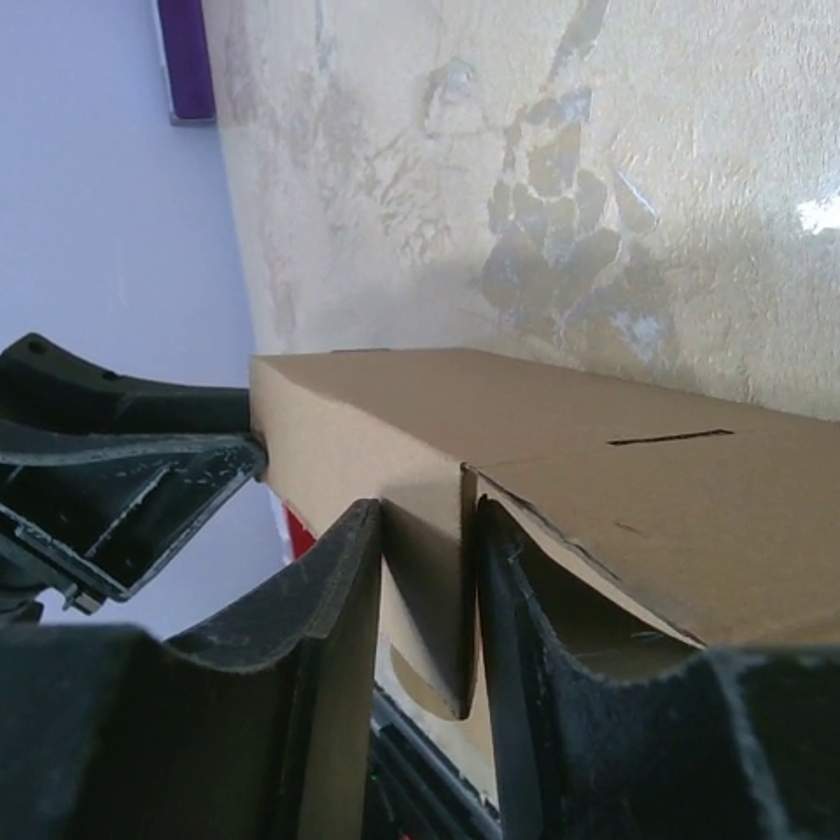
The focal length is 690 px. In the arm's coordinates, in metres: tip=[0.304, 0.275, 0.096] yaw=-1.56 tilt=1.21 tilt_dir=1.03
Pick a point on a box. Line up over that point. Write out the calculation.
Box: pixel (734, 524)
Going straight down, the gripper lands at: (715, 453)
Gap right in the picture ~ 0.058 m
Gap up in the picture ~ 0.021 m, ignoring height (the point only appears below the landing spot because of the viewpoint)
Picture right, in the arm's axes = (cos(yaw), sin(yaw)) = (cos(-1.56), sin(-1.56)) = (0.011, -1.000)
Picture up, in the arm's axes = (-sin(yaw), cos(yaw)) = (1.000, 0.011)
Move = gap right * picture right + gap up * picture up = 0.058 * (0.011, -1.000) + 0.021 * (1.000, 0.011) = (0.022, -0.058) m
Goal = tip + move = (0.304, 0.275) + (0.022, -0.058) = (0.326, 0.217) m
Length of the move = sqrt(0.022**2 + (-0.058)**2) = 0.062 m
Already lined up (within 0.02 m)? 0.062 >= 0.02, so no
